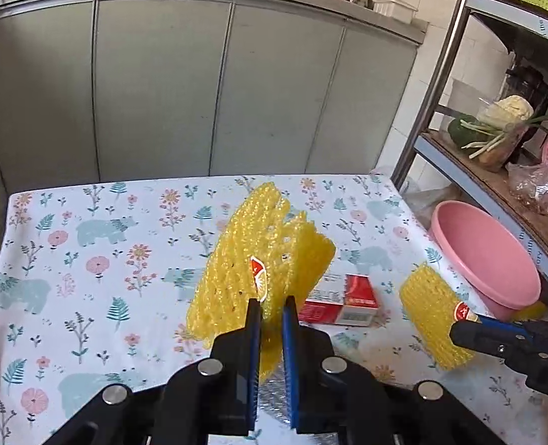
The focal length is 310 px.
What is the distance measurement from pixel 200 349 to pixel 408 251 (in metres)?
0.272

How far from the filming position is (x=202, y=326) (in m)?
0.148

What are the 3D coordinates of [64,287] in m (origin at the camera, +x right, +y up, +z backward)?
(-0.181, -0.055, -0.219)

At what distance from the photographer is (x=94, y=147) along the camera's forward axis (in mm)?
857

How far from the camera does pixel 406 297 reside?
0.213m

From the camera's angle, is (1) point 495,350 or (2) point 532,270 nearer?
(1) point 495,350

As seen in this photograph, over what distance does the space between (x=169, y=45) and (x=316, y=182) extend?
67.4 centimetres

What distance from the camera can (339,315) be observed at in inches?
9.79

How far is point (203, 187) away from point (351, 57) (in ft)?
2.993

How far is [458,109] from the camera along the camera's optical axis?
1.913 feet

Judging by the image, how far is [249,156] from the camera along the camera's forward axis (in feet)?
3.687

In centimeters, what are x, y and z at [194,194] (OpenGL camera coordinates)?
(-9.0, 3.2, -34.4)

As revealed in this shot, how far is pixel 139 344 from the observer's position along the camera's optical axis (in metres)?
0.203

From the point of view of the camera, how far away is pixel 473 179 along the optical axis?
1.803 ft

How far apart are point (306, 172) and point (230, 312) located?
1.168 meters

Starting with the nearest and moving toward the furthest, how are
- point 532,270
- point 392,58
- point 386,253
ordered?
point 386,253, point 532,270, point 392,58

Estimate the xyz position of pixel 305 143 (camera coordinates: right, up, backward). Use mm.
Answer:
(124, 305, -1174)

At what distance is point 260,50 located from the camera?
0.863 meters

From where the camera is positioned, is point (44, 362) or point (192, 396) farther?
point (44, 362)

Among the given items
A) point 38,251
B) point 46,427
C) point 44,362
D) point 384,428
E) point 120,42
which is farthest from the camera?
point 120,42

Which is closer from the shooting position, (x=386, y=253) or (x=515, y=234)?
(x=386, y=253)

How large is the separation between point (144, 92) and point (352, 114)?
77.5 centimetres

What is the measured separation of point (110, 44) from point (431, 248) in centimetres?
90.5
